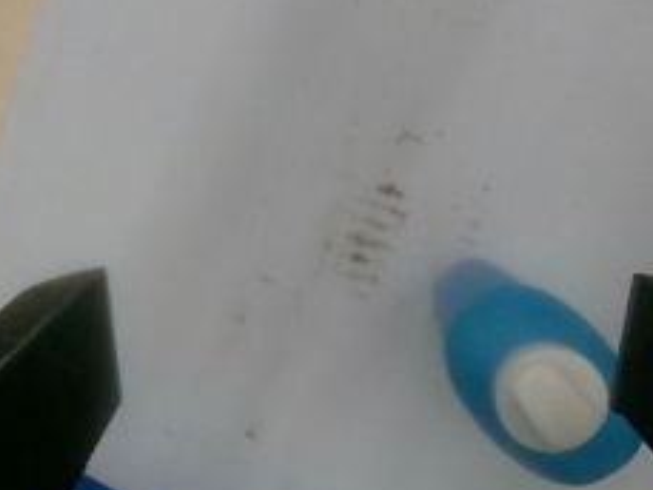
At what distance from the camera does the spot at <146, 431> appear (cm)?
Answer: Around 40.9 cm.
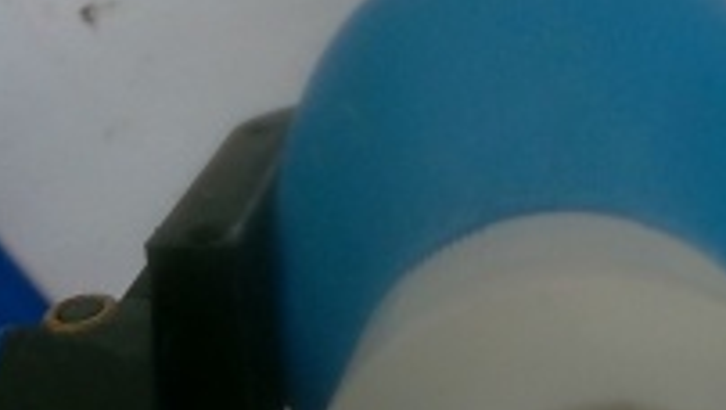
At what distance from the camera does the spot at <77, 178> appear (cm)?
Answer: Around 30.1 cm.
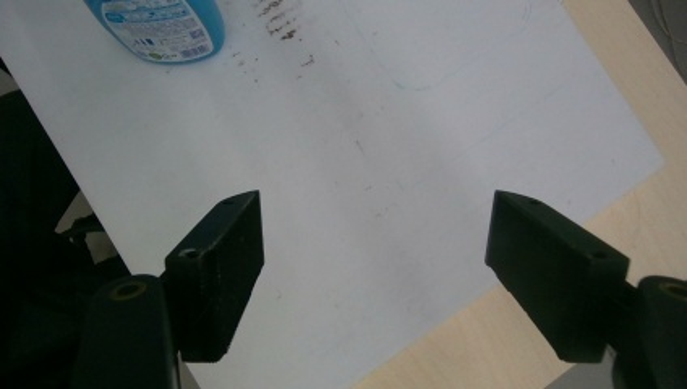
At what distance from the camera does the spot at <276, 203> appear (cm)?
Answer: Around 32.4 cm.
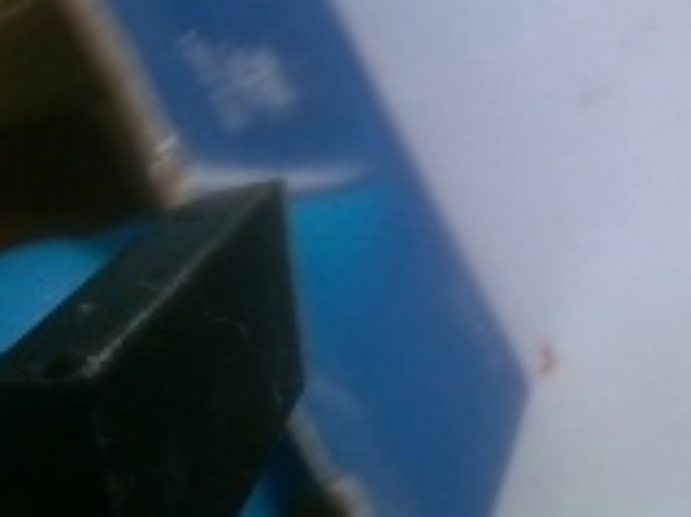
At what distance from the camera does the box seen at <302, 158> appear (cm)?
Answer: Around 22.9 cm.
